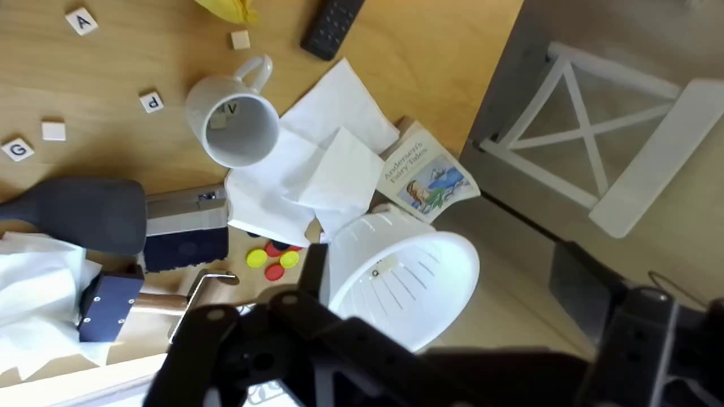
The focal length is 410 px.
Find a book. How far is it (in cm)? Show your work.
Pixel: (435, 184)
Endpoints: (396, 203), (448, 151)
Span in pixels = √((448 − 396)² + (203 − 151)²) = 74 px
True span ≈ 12.4 cm
Depth = focal length × true span / span in pixels = 410 × 12.4 / 74 = 68.7 cm
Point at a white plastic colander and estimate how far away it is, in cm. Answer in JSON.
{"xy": [418, 282], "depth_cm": 72.4}
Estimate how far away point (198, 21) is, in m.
0.45
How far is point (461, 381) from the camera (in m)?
0.08
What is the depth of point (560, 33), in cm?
125.3
